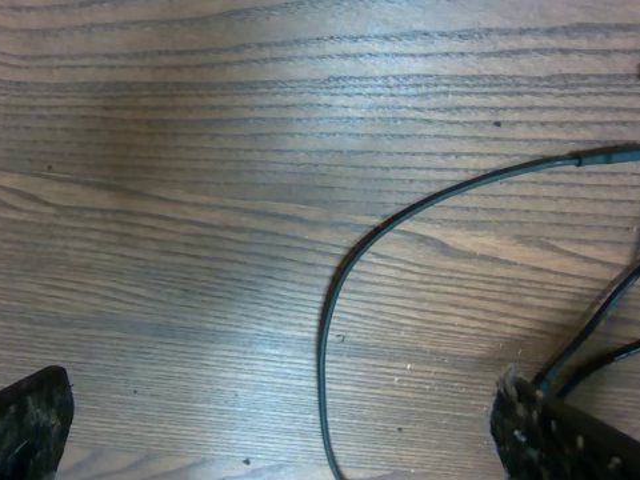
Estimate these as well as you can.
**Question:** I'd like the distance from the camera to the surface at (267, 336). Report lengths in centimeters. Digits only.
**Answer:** 23.3

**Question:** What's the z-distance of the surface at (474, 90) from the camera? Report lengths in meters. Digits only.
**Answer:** 0.202

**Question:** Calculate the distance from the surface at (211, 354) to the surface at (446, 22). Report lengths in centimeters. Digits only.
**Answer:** 19.8

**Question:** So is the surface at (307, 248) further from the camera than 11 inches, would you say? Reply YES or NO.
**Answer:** NO.

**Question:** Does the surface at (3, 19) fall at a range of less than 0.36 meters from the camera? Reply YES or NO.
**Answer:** YES.

